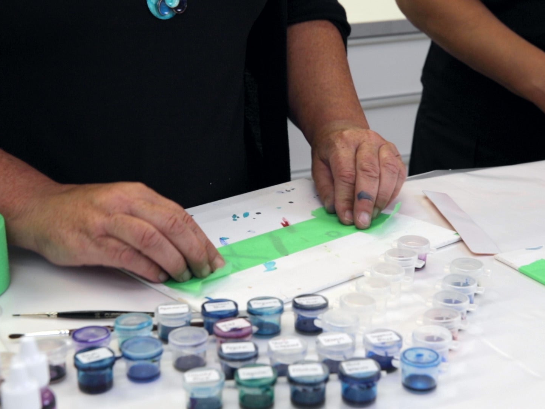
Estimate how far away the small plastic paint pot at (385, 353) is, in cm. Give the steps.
Edge pixels: (387, 329), (387, 372)
True size ≈ 3.1 cm
Size in pixels = 372 - 329 = 43 px
Focal length ≈ 1920 px
Distance = focal length * true size / size in pixels = 1920 * 3.1 / 43 = 138.4 cm
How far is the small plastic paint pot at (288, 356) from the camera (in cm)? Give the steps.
Edge pixels: (267, 353), (306, 353)
True size ≈ 2.7 cm
Size in pixels = 306 - 267 = 39 px
Distance = focal length * true size / size in pixels = 1920 * 2.7 / 39 = 132.9 cm
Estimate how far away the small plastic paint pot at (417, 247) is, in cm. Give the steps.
Edge pixels: (416, 235), (416, 269)
True size ≈ 2.8 cm
Size in pixels = 269 - 235 = 34 px
Distance = focal length * true size / size in pixels = 1920 * 2.8 / 34 = 158.1 cm
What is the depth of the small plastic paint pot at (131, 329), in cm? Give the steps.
Edge pixels: (115, 332), (152, 318)
True size ≈ 2.9 cm
Size in pixels = sqrt((152 - 115)^2 + (332 - 318)^2) = 40 px
Distance = focal length * true size / size in pixels = 1920 * 2.9 / 40 = 139.2 cm
